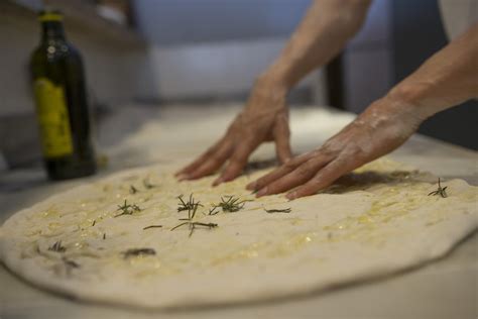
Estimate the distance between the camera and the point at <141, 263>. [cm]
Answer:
72.6 centimeters
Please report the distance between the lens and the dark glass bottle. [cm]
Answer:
112.3 centimeters
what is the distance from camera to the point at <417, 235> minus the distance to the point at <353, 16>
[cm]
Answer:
-50.2 centimeters
